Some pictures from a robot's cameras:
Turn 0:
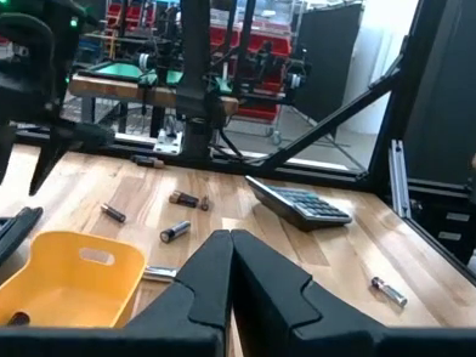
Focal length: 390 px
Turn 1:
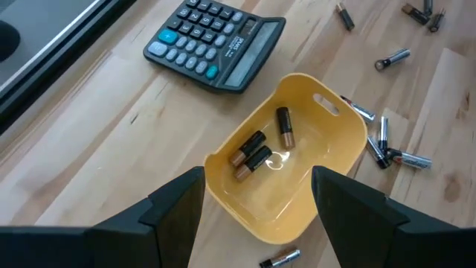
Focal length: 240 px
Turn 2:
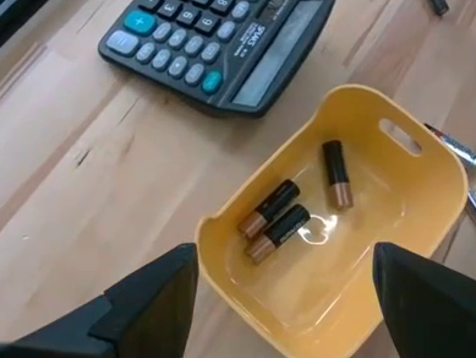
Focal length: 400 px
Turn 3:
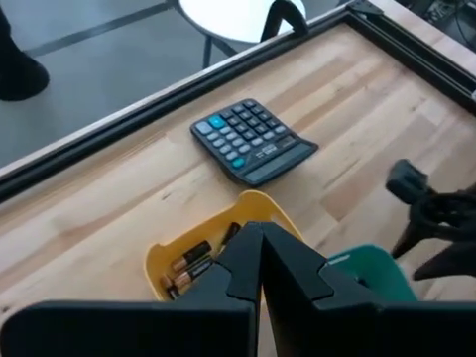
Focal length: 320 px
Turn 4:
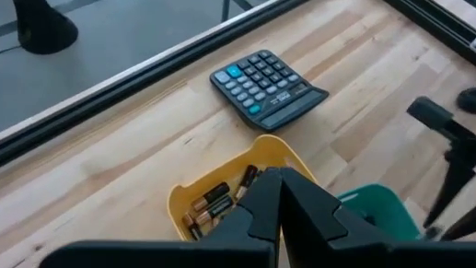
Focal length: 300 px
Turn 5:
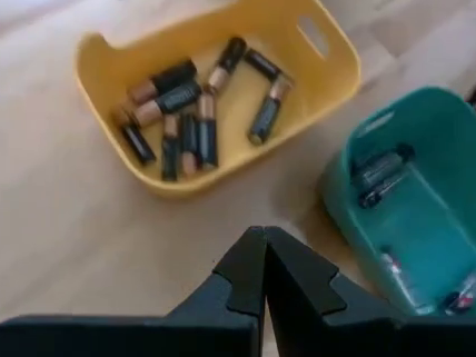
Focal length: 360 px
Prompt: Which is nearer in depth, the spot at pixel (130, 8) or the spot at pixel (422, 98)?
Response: the spot at pixel (422, 98)

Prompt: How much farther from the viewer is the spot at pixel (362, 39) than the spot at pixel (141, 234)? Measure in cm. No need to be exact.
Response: 8 cm

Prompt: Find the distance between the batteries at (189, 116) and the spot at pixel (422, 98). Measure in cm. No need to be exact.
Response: 15 cm

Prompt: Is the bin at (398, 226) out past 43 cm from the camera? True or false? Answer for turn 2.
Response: false

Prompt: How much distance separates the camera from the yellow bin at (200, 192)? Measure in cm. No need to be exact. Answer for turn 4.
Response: 36 cm

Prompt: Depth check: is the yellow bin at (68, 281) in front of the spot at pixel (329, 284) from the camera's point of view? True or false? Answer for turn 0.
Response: true

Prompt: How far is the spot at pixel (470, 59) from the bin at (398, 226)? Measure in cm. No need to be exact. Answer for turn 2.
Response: 17 cm

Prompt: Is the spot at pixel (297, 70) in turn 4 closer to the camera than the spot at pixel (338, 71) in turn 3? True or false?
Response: true

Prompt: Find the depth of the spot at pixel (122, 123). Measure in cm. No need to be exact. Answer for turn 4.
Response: 41 cm

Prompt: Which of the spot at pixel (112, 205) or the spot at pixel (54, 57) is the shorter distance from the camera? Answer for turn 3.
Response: the spot at pixel (112, 205)

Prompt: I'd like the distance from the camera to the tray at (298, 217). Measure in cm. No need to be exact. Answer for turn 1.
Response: 23 cm

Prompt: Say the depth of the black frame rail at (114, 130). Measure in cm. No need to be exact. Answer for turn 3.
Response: 43 cm

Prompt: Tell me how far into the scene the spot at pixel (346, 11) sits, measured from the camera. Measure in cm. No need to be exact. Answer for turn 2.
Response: 34 cm

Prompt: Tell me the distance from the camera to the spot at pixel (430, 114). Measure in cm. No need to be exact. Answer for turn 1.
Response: 31 cm

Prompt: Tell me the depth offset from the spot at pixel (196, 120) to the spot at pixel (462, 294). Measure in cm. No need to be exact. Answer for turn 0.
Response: -24 cm

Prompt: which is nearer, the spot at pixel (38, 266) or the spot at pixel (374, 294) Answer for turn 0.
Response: the spot at pixel (38, 266)

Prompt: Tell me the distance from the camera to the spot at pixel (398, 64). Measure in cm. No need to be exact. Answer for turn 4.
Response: 53 cm

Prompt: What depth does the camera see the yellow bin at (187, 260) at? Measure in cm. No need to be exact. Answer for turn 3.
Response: 36 cm

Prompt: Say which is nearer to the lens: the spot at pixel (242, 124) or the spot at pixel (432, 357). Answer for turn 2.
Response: the spot at pixel (432, 357)

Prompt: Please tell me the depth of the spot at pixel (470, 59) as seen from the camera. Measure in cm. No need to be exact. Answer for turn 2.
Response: 33 cm

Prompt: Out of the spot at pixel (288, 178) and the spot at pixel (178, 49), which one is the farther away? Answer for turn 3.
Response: the spot at pixel (178, 49)

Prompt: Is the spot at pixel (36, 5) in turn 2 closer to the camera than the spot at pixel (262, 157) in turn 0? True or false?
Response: true

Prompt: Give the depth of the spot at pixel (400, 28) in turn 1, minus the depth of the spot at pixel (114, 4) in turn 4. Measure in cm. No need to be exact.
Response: -141 cm

